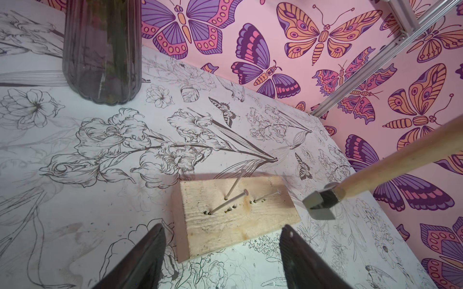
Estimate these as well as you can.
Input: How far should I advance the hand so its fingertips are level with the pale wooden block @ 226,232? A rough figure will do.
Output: around 7 cm
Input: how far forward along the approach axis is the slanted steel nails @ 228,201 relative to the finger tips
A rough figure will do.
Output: around 10 cm
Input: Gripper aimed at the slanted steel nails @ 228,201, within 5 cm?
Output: no
